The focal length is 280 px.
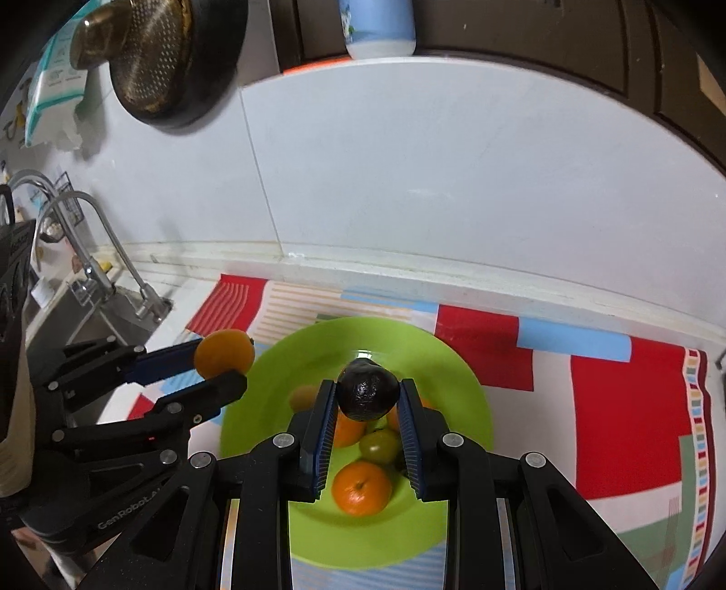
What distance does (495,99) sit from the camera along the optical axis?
0.141 metres

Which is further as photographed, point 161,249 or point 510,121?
point 161,249

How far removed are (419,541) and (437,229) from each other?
251 mm

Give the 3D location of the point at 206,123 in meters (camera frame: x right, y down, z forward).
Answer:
(-0.169, -0.199, 0.207)

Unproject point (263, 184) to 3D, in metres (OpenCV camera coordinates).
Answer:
(-0.107, -0.132, 0.254)

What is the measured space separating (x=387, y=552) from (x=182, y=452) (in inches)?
5.59

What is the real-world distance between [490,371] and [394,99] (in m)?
0.244

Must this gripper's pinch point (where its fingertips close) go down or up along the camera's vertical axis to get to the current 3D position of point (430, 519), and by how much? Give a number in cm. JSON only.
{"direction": "down", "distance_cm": 10.3}

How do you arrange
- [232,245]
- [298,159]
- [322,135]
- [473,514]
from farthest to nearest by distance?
[232,245]
[298,159]
[322,135]
[473,514]

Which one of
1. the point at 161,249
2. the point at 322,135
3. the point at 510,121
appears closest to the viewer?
the point at 510,121

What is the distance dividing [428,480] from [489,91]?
0.226 meters

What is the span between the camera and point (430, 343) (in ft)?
0.799

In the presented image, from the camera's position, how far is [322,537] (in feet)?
0.474

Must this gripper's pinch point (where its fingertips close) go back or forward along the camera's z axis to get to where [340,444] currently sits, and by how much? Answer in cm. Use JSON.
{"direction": "forward", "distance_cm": 5.8}

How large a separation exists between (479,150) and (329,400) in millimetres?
201

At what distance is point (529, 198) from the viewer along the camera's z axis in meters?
0.189

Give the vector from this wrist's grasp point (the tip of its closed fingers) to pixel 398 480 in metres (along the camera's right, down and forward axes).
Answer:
(0.022, 0.086, 0.048)

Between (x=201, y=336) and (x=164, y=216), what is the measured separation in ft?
0.708

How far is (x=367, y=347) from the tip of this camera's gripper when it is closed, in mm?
125

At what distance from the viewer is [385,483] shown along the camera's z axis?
0.155 metres

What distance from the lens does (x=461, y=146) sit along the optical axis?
17.8cm

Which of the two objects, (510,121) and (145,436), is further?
(510,121)

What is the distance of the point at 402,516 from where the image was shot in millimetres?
155

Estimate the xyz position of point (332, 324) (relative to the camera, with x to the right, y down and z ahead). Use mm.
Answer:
(-33, 11, 267)

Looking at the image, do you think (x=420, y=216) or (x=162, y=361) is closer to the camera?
(x=162, y=361)

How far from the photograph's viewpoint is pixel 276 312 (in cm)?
30.6

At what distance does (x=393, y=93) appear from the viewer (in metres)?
0.161
